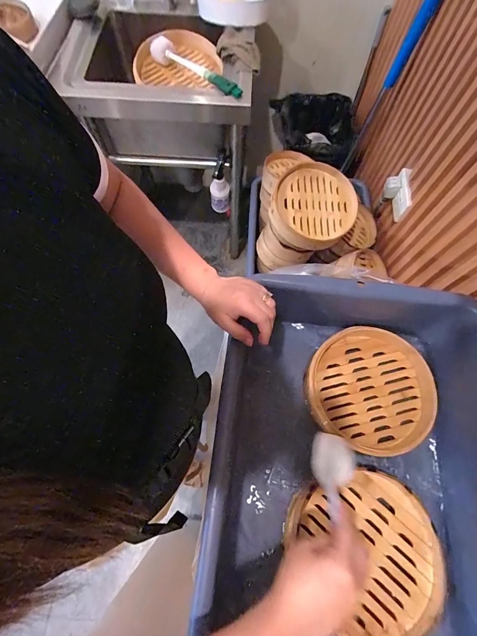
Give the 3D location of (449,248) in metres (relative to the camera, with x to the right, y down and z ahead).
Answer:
(0.421, -0.137, 0.597)

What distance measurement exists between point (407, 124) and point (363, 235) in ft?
1.101

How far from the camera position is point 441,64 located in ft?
2.168

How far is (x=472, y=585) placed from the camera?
0.406 m

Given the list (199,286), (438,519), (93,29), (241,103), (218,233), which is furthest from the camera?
(218,233)

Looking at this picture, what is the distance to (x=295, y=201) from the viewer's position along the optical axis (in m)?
0.727

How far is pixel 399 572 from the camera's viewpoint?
16.12 inches

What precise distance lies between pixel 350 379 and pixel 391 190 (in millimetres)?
548

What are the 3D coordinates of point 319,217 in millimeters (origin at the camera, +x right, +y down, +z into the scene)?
(198, -244, 731)

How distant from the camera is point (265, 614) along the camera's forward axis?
262mm

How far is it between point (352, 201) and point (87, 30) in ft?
2.783

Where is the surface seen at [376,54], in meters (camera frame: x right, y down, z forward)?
(0.471, -0.902, 1.029)

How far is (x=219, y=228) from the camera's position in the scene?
61.20 inches

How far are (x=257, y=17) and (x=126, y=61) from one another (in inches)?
15.21

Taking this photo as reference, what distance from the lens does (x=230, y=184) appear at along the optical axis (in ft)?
3.387

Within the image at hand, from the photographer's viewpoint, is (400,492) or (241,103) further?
(241,103)

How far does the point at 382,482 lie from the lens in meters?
0.449

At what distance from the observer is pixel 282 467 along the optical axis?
49.4 cm

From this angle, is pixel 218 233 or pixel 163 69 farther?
pixel 218 233

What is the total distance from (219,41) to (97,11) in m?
0.354

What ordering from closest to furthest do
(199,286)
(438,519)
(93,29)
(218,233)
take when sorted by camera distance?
1. (199,286)
2. (438,519)
3. (93,29)
4. (218,233)

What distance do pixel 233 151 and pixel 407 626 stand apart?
3.488 feet

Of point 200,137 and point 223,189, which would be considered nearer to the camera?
point 200,137
